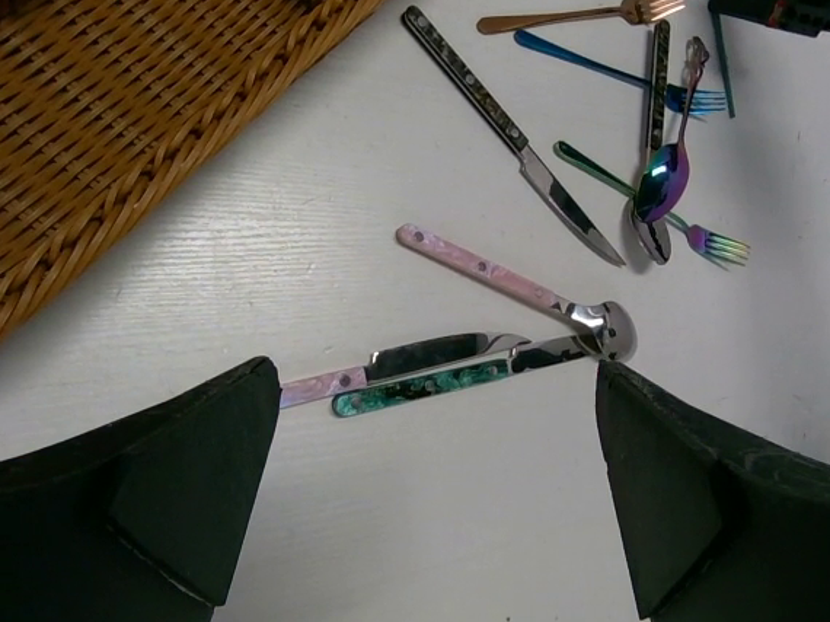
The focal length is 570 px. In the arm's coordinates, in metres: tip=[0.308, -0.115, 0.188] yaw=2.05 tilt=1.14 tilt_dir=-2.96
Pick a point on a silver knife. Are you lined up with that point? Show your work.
Silver knife: pixel (415, 21)
Spot straight below the gripper: (266, 388)
Gap right in the picture ~ 0.074 m
Gap up in the picture ~ 0.229 m
Picture right, in the arm's axes = (cos(yaw), sin(yaw)) = (cos(2.05), sin(2.05)) = (-0.461, 0.887)
Picture up, in the arm's axes = (-sin(yaw), cos(yaw)) = (-0.887, -0.461)
Move = gap right * picture right + gap up * picture up = 0.074 * (-0.461, 0.887) + 0.229 * (-0.887, -0.461) = (-0.237, -0.040) m
New position = tip + move = (0.308, -0.115) + (-0.237, -0.040) = (0.071, -0.155) m
Distance to move = sqrt((-0.237)**2 + (-0.040)**2) = 0.240 m
Lined up (within 0.02 m)? 0.240 >= 0.02, so no
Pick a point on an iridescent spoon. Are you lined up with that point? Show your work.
Iridescent spoon: pixel (664, 181)
Spot straight below the gripper: (266, 388)
Gap right in the picture ~ 0.284 m
Gap up in the picture ~ 0.163 m
Picture right, in the arm's axes = (cos(yaw), sin(yaw)) = (cos(2.05), sin(2.05)) = (-0.461, 0.887)
Picture up, in the arm's axes = (-sin(yaw), cos(yaw)) = (-0.887, -0.461)
Move = gap right * picture right + gap up * picture up = 0.284 * (-0.461, 0.887) + 0.163 * (-0.887, -0.461) = (-0.276, 0.177) m
New position = tip + move = (0.308, -0.115) + (-0.276, 0.177) = (0.032, 0.062) m
Distance to move = sqrt((-0.276)**2 + 0.177**2) = 0.328 m
Lined up (within 0.02 m)? 0.328 >= 0.02, so no
